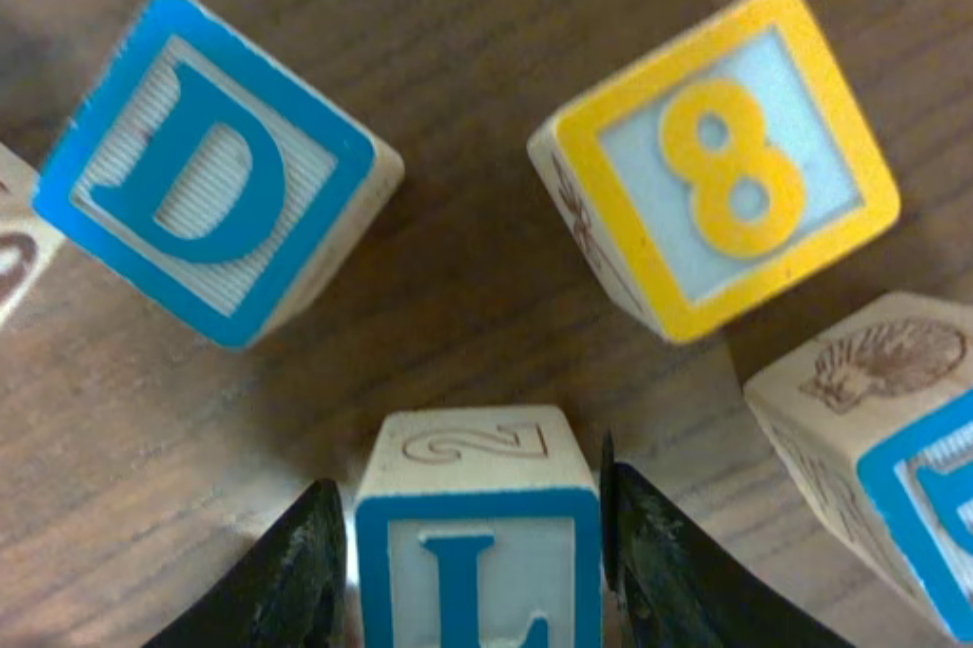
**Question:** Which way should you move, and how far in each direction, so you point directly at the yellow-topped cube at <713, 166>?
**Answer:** You'd go 1.1 inches to the right and 2.2 inches up.

